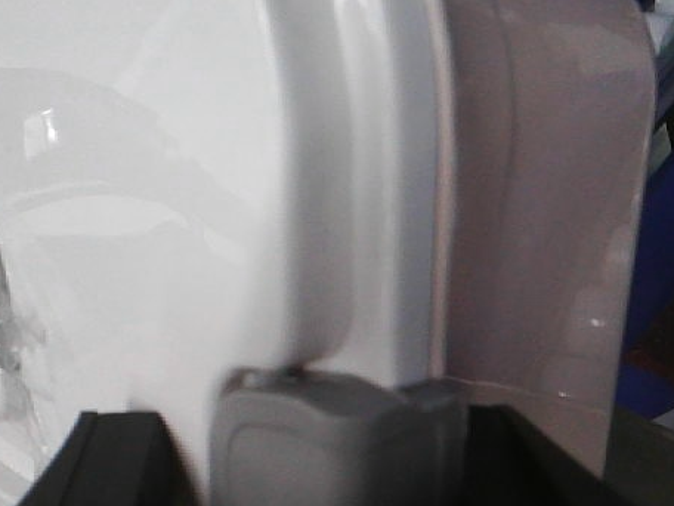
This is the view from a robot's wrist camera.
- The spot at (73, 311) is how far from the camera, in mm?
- The spot at (73, 311) sits about 123 mm away.
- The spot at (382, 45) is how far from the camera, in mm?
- 84 mm from the camera.
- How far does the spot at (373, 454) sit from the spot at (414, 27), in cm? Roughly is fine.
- About 5 cm, straight-line.
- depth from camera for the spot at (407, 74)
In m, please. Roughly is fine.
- Somewhere near 0.08 m.
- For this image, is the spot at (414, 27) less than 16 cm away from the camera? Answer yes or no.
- yes
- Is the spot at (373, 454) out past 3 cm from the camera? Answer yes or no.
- yes
